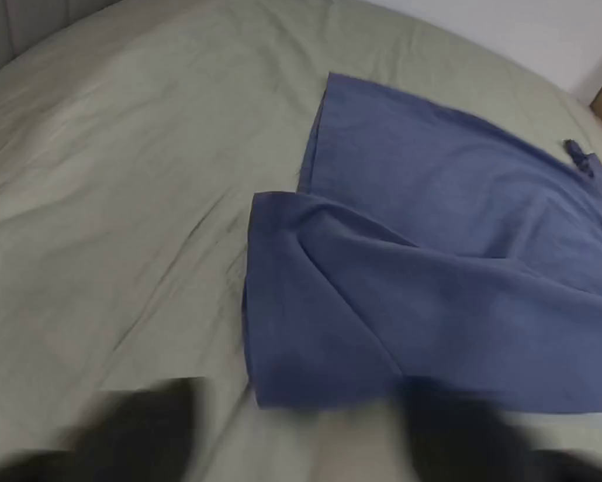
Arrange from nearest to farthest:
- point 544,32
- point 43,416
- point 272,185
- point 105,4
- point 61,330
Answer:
point 43,416, point 61,330, point 272,185, point 105,4, point 544,32

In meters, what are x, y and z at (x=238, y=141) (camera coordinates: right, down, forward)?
(-0.054, -0.085, 0.273)

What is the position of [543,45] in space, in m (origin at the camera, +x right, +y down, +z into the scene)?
(0.792, -0.640, 0.770)

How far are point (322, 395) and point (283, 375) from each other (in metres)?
0.022

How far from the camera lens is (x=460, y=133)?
371 millimetres

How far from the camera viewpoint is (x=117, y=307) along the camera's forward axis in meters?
0.168

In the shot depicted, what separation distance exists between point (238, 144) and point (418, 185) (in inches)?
6.39

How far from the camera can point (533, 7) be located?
68.9 centimetres

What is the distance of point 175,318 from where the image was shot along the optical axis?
17.3cm

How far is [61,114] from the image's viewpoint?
26.1 cm

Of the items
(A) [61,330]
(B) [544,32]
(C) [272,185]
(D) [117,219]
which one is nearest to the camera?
(A) [61,330]

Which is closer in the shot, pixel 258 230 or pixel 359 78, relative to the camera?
pixel 258 230

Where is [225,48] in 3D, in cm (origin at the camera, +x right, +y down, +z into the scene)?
(-10.1, -26.0, 39.3)

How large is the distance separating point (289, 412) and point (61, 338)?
13.2 cm

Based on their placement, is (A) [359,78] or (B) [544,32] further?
(B) [544,32]

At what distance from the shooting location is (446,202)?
28.2cm

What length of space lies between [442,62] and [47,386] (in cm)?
71.7

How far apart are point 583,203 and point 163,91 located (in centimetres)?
55.4

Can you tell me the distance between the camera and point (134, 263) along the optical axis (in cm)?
18.7

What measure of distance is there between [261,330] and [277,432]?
2.12 inches

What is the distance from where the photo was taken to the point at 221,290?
0.621 ft

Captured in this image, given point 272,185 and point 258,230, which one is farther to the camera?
point 272,185

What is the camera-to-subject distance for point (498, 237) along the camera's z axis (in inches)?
10.54
